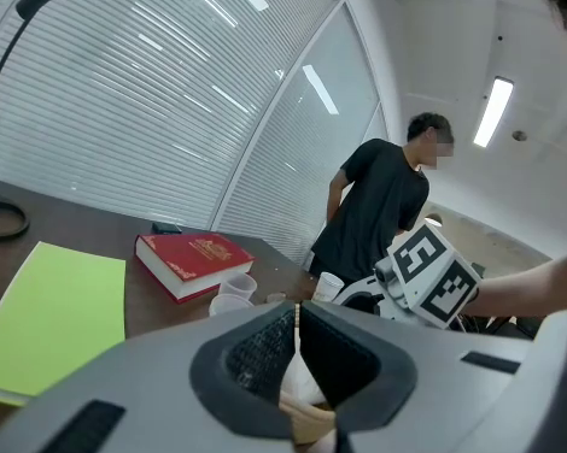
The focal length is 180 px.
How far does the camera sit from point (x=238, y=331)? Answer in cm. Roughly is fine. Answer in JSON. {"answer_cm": 7}
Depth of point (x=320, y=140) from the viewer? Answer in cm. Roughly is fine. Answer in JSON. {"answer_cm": 115}
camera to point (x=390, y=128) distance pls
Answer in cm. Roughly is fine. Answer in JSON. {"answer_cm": 200}
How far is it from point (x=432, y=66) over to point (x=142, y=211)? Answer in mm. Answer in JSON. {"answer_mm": 3071}
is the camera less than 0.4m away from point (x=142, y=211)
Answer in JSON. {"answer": false}
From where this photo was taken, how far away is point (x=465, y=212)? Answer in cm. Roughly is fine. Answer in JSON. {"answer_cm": 236}
